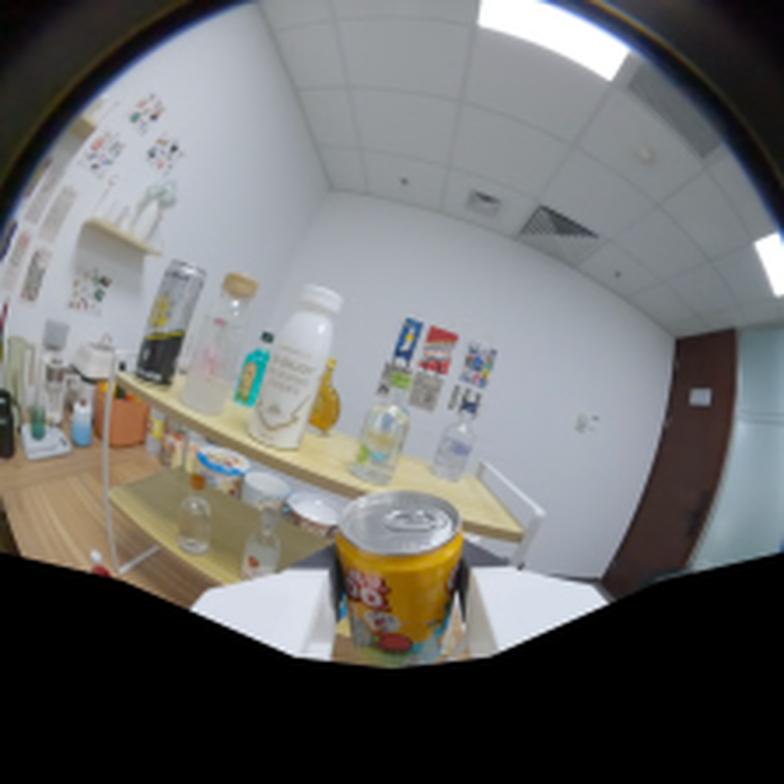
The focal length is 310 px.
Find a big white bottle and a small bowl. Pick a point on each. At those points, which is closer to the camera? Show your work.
Big white bottle: at (299, 365), depth ≈ 25.1 cm
Small bowl: at (316, 512), depth ≈ 67.0 cm
Comparison: 25.1 < 67.0
Answer: big white bottle
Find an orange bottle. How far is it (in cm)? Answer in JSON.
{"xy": [327, 400], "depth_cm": 36.6}
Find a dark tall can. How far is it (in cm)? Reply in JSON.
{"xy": [169, 323], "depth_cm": 26.0}
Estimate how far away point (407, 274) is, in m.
2.067
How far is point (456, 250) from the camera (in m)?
2.056
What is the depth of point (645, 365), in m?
2.003
